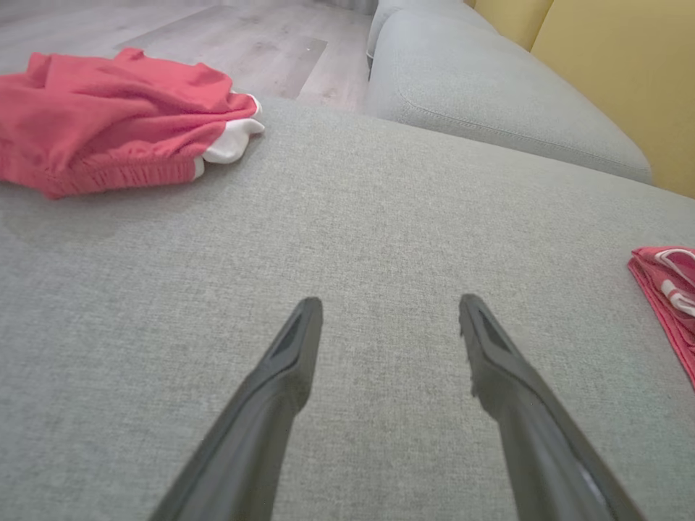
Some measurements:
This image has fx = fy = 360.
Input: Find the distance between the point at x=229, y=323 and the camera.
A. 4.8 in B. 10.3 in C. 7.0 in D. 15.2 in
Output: C
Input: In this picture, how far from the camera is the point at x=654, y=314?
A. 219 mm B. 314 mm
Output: A
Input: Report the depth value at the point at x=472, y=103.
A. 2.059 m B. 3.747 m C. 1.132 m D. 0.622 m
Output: D
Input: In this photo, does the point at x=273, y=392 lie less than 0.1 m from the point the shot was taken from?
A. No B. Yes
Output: B
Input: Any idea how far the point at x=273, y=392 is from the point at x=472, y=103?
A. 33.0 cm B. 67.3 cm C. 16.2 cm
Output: B
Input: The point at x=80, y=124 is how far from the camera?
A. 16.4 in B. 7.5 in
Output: B
